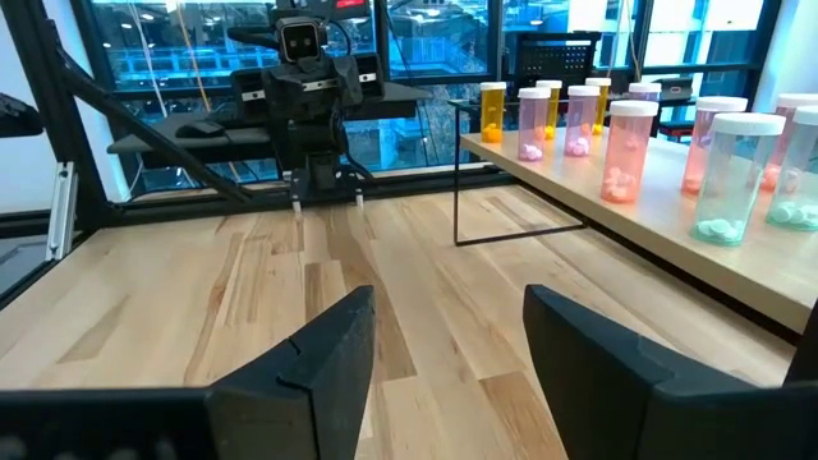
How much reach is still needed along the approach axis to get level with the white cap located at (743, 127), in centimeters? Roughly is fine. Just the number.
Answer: 11
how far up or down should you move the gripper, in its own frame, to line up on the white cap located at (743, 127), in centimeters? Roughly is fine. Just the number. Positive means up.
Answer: 3
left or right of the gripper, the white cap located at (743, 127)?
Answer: right
